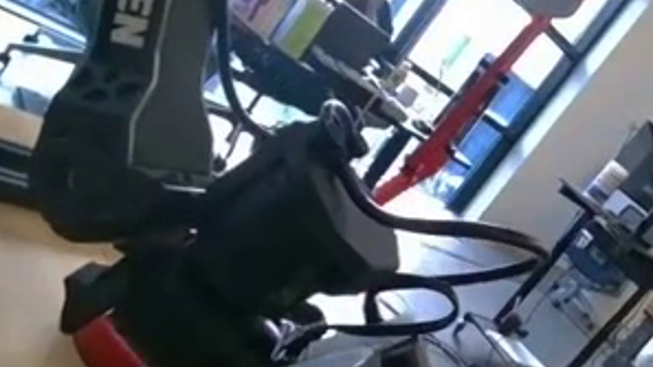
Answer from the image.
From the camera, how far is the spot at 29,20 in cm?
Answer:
327.7 cm
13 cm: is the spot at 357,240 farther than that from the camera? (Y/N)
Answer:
Y
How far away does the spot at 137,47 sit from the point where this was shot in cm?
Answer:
34.7 cm
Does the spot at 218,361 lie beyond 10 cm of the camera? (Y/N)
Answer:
Y
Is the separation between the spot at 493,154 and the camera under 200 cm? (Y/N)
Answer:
N
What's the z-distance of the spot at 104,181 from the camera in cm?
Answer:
33.2 cm
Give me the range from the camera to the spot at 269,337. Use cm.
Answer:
33.3 cm
